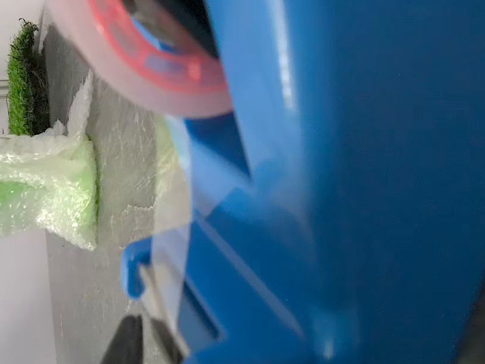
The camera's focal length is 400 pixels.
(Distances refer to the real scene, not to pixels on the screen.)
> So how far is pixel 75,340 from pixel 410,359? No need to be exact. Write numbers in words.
Four hundred eighty-seven millimetres
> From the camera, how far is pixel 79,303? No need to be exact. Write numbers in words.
Four hundred twenty-one millimetres
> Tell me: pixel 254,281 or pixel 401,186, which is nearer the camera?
Pixel 401,186
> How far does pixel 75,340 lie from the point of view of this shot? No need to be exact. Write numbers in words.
Four hundred seventy-six millimetres
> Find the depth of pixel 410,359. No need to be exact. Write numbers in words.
Seventy-two millimetres
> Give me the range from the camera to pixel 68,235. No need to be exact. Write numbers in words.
Three hundred sixteen millimetres
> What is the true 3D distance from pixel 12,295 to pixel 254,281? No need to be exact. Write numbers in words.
Eight hundred twenty-three millimetres
